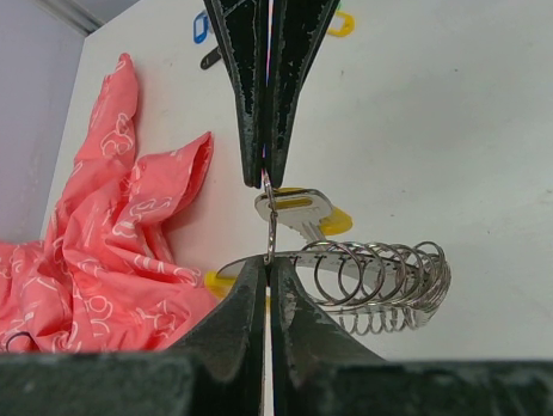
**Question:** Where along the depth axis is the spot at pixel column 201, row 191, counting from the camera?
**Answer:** ~49.8 cm.

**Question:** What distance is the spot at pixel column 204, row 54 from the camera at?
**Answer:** ~58.5 cm.

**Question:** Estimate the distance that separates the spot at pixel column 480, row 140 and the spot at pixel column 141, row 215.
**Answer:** ~29.2 cm.

